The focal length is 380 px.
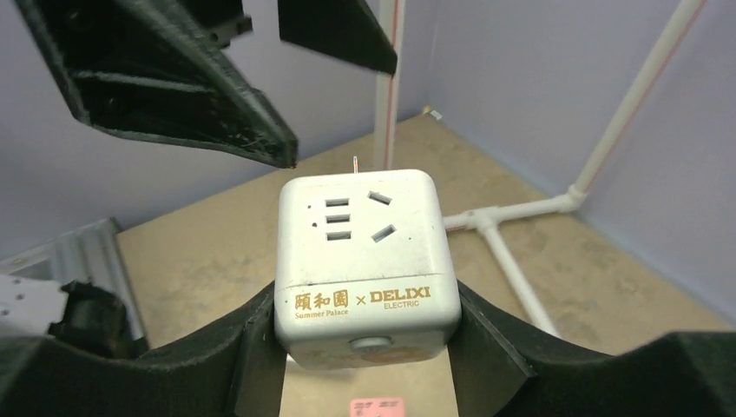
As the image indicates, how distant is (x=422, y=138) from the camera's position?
34.07 inches

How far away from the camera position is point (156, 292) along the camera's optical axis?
571 mm

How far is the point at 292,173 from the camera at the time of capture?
77.1cm

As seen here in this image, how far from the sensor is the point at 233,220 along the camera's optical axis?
2.221 ft

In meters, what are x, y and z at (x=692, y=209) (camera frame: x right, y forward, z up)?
(0.483, 0.567, 0.006)

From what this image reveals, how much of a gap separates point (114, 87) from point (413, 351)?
145mm

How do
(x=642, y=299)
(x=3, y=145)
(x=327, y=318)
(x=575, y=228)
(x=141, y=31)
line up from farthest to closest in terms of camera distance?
(x=575, y=228) > (x=642, y=299) > (x=3, y=145) > (x=141, y=31) > (x=327, y=318)

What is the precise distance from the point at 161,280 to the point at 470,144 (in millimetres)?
667

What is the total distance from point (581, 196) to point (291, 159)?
67.2cm

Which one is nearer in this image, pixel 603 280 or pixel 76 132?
pixel 76 132

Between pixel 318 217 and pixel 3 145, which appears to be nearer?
pixel 318 217

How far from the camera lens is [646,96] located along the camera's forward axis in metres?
0.533

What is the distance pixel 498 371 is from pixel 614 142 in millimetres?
644

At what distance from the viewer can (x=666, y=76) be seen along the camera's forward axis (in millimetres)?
527

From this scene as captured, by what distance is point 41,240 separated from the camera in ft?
2.020

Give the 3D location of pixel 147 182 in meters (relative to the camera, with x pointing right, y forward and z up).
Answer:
(-0.404, 0.662, 0.056)

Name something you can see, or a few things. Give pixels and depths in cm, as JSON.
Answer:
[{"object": "white cube socket", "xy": [364, 252], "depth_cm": 11.3}]

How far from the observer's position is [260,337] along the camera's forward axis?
8.6 centimetres
